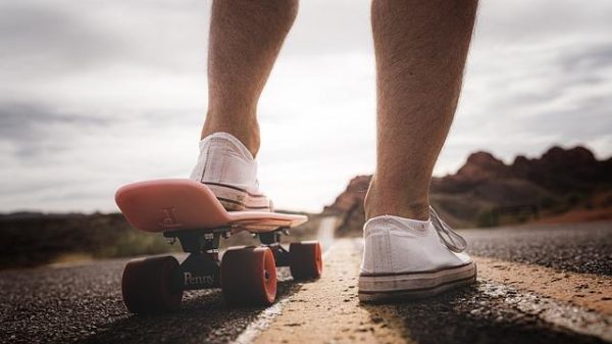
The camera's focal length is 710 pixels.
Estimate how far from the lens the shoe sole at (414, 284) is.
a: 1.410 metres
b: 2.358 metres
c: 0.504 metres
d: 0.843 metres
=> d
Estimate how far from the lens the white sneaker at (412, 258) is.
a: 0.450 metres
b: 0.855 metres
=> b
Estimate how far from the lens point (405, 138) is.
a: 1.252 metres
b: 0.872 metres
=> b
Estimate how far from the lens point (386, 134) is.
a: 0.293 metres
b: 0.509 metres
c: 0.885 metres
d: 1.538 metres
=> c
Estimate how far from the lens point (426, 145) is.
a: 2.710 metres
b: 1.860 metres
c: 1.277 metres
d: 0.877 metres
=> d
